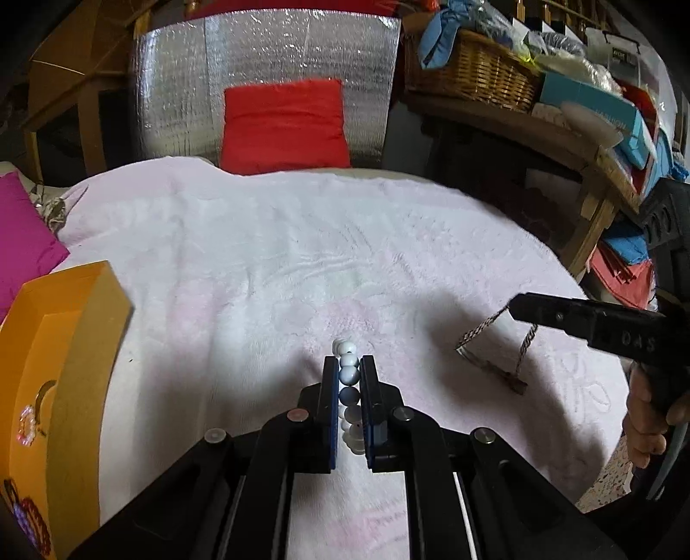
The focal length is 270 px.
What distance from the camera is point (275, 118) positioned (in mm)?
670

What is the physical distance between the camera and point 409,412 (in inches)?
3.10

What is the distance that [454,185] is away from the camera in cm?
101.3

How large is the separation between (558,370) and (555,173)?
2.290ft

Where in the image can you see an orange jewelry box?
(47, 387)

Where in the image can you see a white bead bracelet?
[347,374]

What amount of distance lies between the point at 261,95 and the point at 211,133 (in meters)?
0.25

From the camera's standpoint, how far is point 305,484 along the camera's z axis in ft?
0.45

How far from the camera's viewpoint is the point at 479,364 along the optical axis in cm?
21.2

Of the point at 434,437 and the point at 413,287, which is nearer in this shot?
the point at 434,437

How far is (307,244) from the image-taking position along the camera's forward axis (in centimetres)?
32.4

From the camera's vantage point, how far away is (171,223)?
36.7 cm

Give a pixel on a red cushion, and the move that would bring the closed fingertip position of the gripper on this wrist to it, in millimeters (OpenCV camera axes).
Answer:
(283, 125), offset (-187, -556, 544)

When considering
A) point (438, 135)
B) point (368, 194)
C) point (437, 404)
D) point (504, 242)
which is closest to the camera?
point (437, 404)

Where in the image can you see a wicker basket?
[469, 73]

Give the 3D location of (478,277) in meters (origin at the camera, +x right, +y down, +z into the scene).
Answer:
(0.176, -0.024, 0.315)

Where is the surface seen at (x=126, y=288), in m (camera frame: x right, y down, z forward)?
(-0.271, -0.009, 0.247)

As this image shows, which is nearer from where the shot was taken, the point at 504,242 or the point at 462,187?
the point at 504,242

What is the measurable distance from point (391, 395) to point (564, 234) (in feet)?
2.68

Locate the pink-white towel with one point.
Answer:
(280, 258)

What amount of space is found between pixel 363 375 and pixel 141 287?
294mm

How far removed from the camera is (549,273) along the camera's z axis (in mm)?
351
